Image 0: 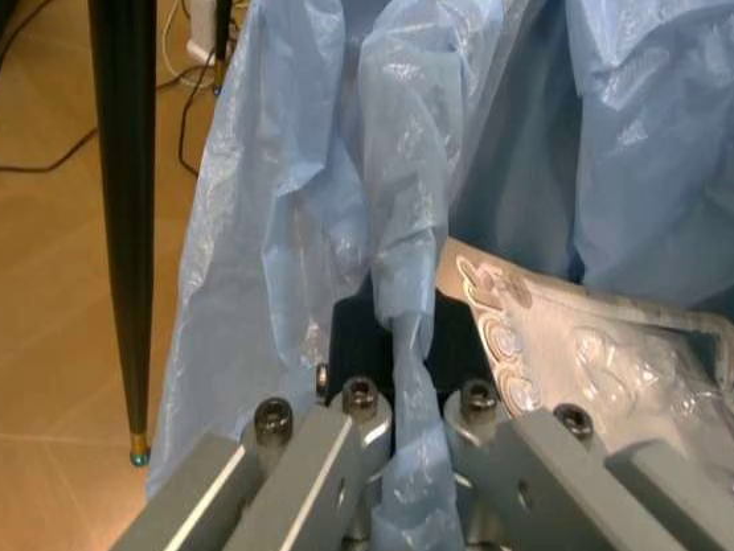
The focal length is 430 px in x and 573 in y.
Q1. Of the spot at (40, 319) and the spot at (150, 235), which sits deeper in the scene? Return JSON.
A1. {"value": "spot at (40, 319)"}

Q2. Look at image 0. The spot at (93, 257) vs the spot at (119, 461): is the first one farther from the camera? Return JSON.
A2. {"value": true}

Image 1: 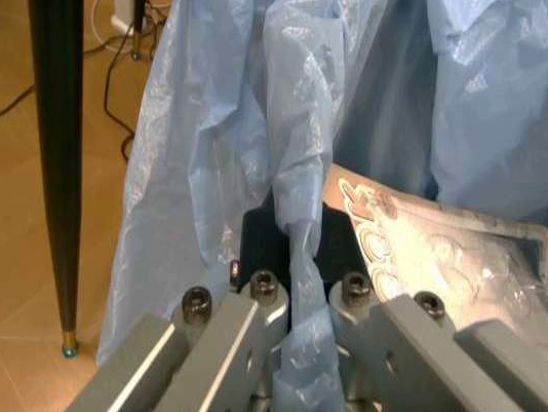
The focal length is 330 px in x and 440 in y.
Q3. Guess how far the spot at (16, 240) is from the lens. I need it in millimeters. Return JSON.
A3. {"value_mm": 776}

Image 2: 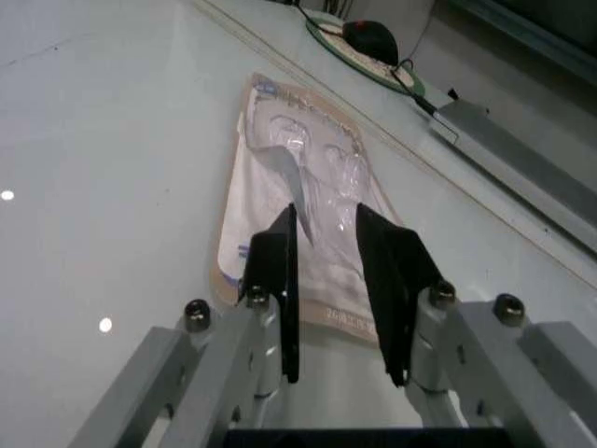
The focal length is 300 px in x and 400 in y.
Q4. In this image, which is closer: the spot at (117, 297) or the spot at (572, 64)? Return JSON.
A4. {"value": "spot at (117, 297)"}

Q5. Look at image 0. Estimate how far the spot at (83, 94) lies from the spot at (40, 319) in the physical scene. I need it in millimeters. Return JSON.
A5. {"value_mm": 482}

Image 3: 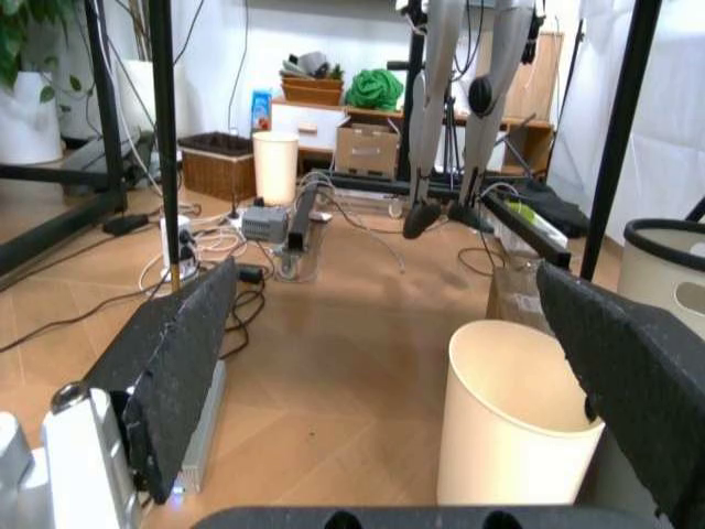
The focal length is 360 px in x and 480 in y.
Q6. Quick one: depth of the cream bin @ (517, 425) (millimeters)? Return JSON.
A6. {"value_mm": 439}

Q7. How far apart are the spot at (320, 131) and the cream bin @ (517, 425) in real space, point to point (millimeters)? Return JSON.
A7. {"value_mm": 2005}

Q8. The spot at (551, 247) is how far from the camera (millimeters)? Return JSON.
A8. {"value_mm": 1296}

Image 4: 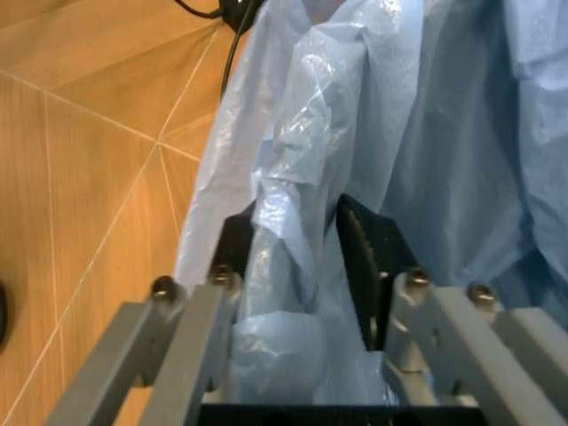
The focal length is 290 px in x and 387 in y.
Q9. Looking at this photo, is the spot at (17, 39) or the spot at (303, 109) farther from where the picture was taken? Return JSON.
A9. {"value": "spot at (17, 39)"}

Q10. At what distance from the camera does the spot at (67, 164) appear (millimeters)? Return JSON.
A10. {"value_mm": 354}

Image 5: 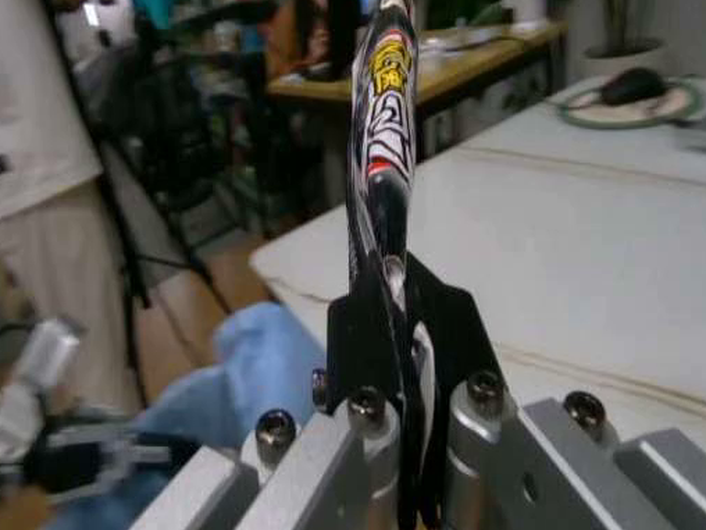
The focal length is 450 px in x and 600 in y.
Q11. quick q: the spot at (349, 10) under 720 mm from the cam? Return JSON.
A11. {"value": false}

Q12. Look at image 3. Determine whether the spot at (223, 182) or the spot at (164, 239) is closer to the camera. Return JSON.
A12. {"value": "spot at (164, 239)"}

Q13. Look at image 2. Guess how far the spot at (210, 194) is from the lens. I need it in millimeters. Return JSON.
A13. {"value_mm": 148}

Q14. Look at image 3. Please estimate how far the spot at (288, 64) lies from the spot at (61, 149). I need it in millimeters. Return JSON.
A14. {"value_mm": 1572}

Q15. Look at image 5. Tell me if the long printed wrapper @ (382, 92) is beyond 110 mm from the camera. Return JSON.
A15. {"value": true}

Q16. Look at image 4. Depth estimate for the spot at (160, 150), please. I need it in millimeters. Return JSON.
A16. {"value_mm": 355}

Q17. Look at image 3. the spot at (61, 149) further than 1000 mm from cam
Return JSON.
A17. {"value": true}

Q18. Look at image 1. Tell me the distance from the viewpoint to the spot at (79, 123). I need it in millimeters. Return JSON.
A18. {"value_mm": 380}

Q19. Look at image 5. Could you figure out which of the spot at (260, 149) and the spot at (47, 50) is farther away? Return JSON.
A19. {"value": "spot at (260, 149)"}

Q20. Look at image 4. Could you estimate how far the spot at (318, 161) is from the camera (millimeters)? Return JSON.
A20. {"value_mm": 110}

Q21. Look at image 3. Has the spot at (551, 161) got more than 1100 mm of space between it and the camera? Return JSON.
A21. {"value": true}

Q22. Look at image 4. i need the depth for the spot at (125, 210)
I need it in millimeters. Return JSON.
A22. {"value_mm": 330}

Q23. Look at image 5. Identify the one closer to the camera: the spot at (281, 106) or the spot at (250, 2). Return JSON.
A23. {"value": "spot at (281, 106)"}

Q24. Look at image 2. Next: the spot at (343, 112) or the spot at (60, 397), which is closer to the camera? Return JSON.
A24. {"value": "spot at (60, 397)"}

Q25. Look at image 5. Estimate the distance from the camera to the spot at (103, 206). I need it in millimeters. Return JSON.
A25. {"value_mm": 1122}

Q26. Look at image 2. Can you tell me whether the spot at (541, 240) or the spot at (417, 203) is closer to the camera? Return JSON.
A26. {"value": "spot at (417, 203)"}

